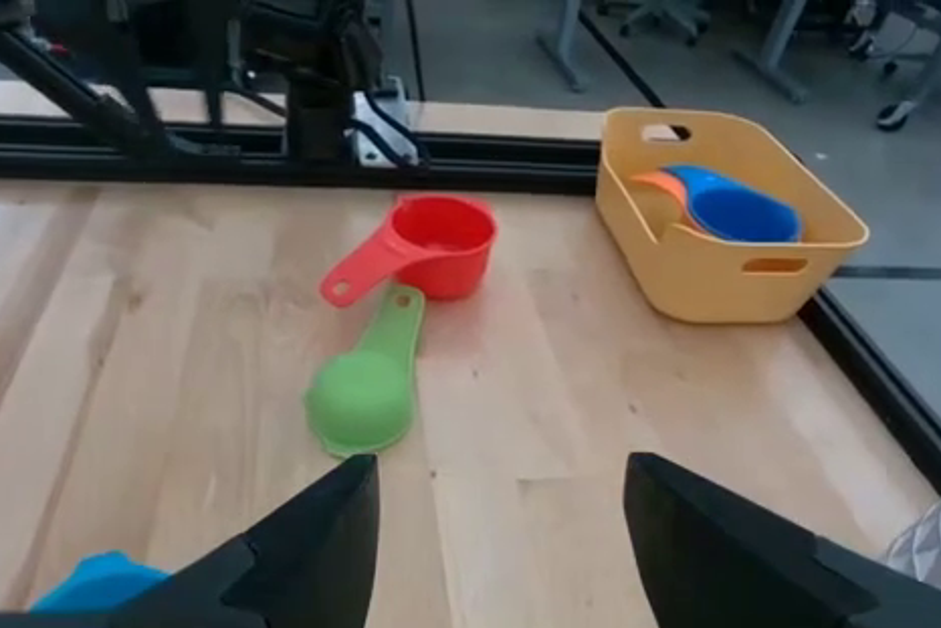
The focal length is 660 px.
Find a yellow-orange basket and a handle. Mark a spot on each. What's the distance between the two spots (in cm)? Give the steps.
Yellow-orange basket: pixel (713, 281), depth ≈ 43.6 cm
Handle: pixel (382, 255), depth ≈ 41.7 cm
Difference across the image ≈ 22.0 cm
Depth difference = 43.6 − 41.7 = 1.9 cm
Total distance = √(difference across the image² + depth difference²) = √(22.0² + 1.9²) = 22.1 cm
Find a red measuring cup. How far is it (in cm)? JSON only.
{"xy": [437, 255], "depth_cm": 42.1}
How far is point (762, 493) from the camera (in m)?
0.367
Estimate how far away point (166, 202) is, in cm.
51.3
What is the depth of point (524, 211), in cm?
55.8
